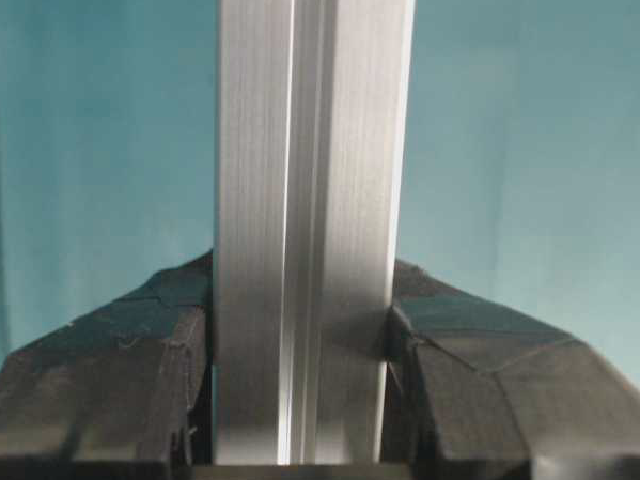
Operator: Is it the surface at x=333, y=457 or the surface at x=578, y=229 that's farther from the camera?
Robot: the surface at x=578, y=229
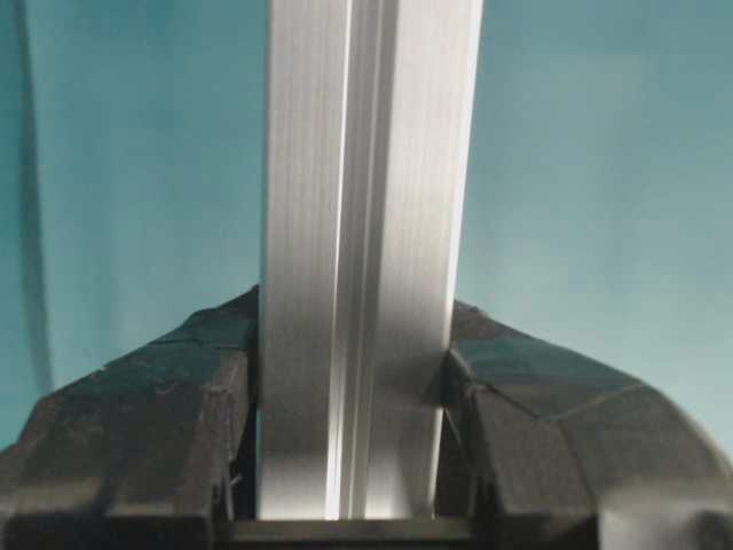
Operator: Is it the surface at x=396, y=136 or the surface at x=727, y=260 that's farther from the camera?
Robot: the surface at x=727, y=260
